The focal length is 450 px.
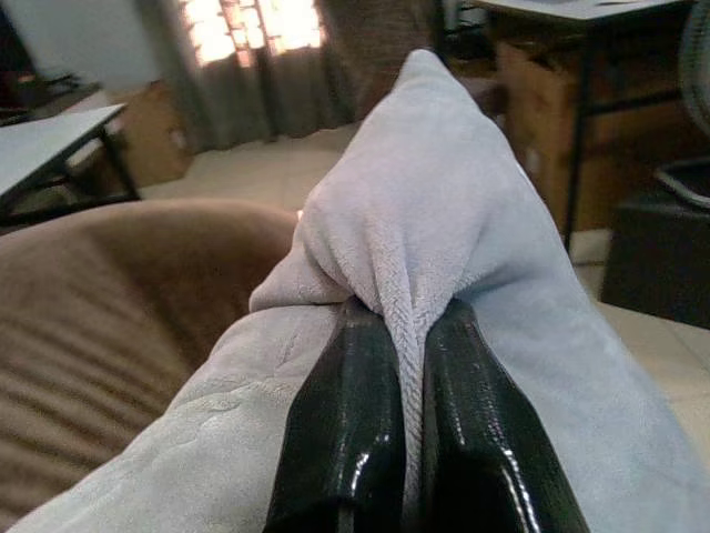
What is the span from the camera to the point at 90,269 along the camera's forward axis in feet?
1.933

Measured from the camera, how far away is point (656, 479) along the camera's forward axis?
94 millimetres

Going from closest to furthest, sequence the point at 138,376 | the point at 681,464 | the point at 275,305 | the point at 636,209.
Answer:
the point at 681,464
the point at 275,305
the point at 138,376
the point at 636,209

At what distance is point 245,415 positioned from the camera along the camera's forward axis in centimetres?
10.2

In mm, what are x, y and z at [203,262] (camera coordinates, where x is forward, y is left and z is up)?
(658, 222, 10)

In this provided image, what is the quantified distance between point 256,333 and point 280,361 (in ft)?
0.047

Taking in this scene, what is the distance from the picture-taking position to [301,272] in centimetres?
11.9

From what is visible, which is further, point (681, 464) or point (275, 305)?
point (275, 305)

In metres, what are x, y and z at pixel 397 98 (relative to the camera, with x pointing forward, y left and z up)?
(0.168, -0.015, 0.063)

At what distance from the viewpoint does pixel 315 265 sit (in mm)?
113

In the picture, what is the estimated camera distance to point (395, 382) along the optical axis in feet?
0.220

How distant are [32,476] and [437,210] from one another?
521 millimetres

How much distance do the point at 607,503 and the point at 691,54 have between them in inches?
43.47

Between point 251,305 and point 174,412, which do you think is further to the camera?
point 251,305

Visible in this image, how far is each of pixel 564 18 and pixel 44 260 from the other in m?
1.122

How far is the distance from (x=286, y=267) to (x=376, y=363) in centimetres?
6.2

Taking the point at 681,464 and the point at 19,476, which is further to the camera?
the point at 19,476

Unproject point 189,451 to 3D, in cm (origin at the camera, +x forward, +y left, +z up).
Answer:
(9.6, 3.6, -3.9)

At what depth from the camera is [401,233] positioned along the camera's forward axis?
3.69 inches

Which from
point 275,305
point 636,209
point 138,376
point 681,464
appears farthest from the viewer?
point 636,209

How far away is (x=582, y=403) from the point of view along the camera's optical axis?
0.103 meters

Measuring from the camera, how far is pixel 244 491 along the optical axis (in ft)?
0.283

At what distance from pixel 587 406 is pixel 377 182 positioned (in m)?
0.070
